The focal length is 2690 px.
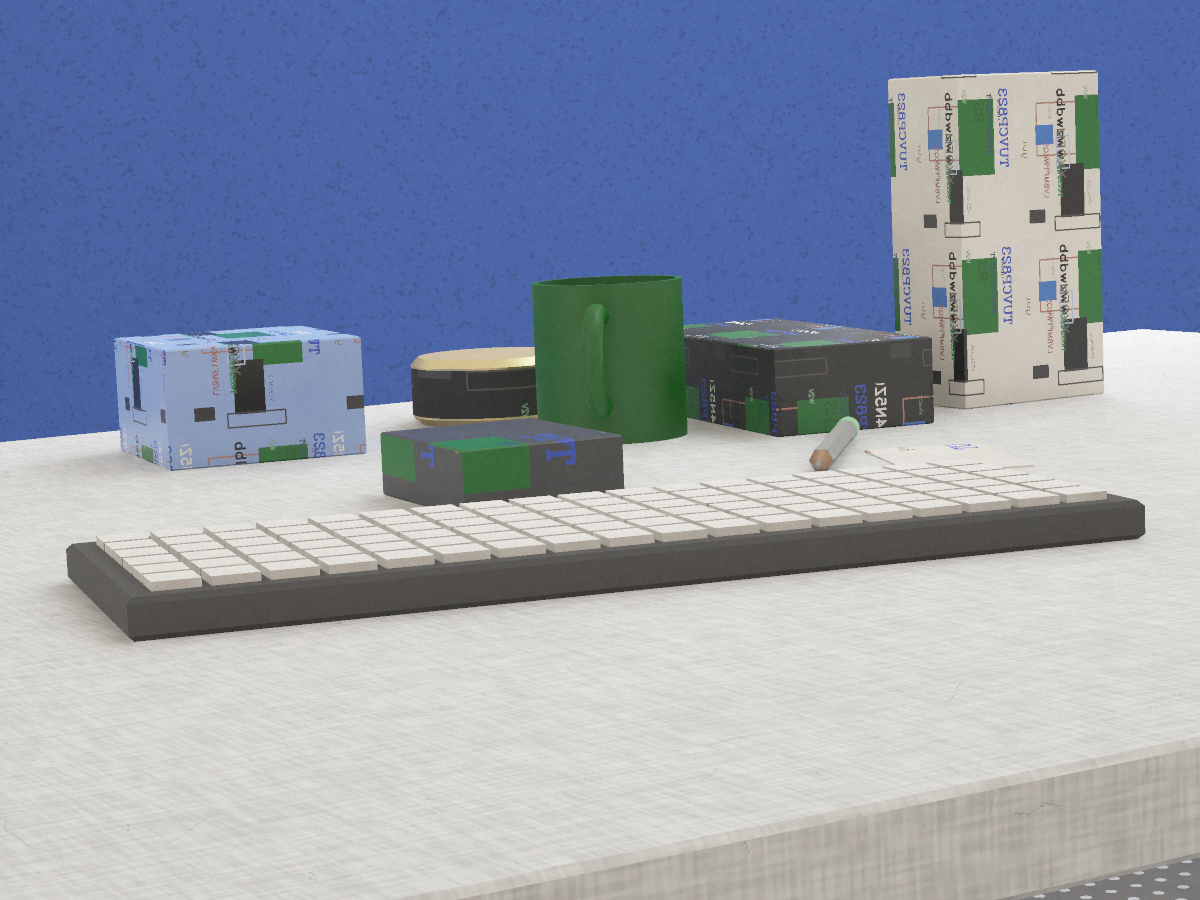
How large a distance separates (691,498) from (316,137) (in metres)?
3.936

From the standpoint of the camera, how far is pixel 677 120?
193.73 inches

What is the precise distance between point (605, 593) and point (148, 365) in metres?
0.465

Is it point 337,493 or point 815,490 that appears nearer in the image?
point 815,490

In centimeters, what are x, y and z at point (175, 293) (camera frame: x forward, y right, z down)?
(482.5, -76.2, -28.1)

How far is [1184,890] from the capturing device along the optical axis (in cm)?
371.7

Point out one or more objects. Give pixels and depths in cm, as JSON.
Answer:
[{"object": "mug", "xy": [612, 355], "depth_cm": 128.7}, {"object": "pencil", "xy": [834, 444], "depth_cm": 118.1}]

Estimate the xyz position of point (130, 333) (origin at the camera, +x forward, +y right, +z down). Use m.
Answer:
(4.821, -0.843, -0.209)

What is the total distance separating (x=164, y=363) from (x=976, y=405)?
417 mm

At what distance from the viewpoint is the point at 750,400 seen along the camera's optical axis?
4.326ft

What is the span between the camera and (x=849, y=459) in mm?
1200

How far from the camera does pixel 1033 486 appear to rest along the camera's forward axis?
96.8 centimetres

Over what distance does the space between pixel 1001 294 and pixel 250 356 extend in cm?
39.1

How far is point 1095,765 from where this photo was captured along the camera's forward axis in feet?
2.072

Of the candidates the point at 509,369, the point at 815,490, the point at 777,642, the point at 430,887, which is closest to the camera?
the point at 430,887

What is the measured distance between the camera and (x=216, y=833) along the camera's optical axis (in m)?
0.598

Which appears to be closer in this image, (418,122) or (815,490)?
(815,490)

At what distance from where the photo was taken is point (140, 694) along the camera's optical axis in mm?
753
